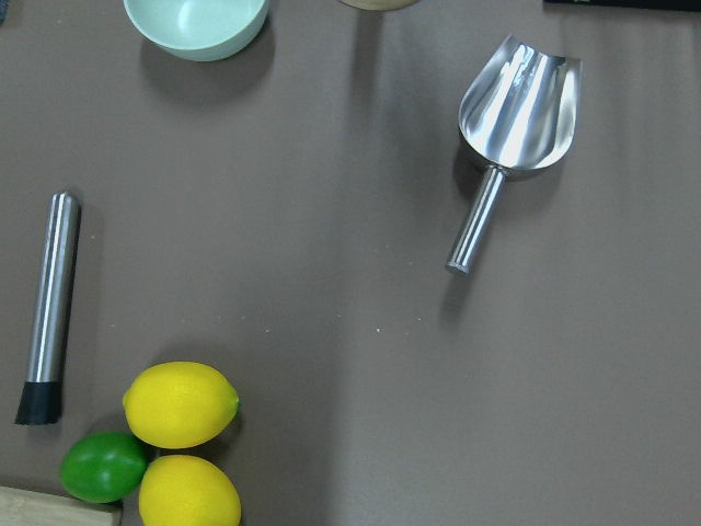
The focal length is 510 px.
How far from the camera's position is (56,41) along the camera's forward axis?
512 mm

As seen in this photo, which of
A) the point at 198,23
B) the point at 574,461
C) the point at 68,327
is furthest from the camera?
the point at 198,23

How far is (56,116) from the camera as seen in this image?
49.8 cm

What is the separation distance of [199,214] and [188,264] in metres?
0.048

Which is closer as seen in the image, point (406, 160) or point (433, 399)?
point (433, 399)

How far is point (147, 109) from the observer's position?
1.613 feet

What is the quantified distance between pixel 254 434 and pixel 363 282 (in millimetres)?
160

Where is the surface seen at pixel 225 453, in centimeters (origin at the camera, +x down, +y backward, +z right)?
(16.3, -43.0, -10.8)

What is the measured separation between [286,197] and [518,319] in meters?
0.232

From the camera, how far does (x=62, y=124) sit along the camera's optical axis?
0.496m

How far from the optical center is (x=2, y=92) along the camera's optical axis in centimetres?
50.7

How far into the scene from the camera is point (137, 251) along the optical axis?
46.7cm

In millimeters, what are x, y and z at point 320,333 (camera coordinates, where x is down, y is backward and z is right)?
(63, -442, -27)

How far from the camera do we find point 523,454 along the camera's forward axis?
1.355ft

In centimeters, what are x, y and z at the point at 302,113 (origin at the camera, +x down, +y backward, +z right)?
(-14.0, -47.9, -4.6)

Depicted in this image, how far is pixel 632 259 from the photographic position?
43.3 centimetres

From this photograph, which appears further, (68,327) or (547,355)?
(68,327)

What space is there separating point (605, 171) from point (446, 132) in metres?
0.144

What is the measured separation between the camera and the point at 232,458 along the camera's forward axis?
1.407ft

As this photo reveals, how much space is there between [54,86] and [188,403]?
0.353 meters

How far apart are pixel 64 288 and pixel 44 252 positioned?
0.038 m

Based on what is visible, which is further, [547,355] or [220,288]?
[220,288]

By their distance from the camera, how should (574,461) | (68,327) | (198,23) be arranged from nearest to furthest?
(574,461)
(68,327)
(198,23)
